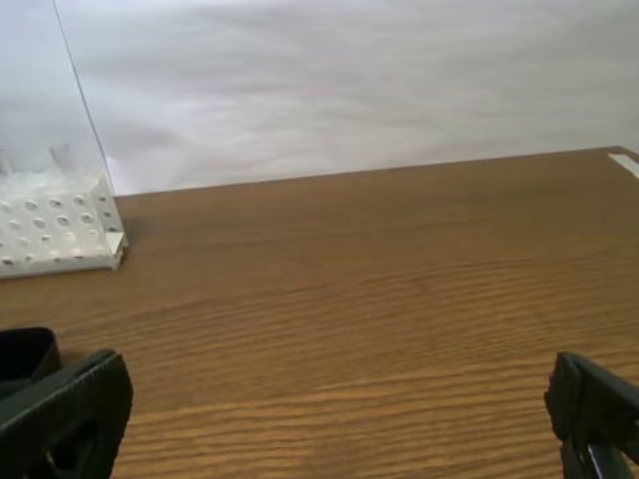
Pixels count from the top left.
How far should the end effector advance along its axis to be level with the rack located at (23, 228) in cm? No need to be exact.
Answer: 30 centimetres
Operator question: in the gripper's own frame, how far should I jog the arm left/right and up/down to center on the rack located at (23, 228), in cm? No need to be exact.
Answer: left 31 centimetres, then down 11 centimetres
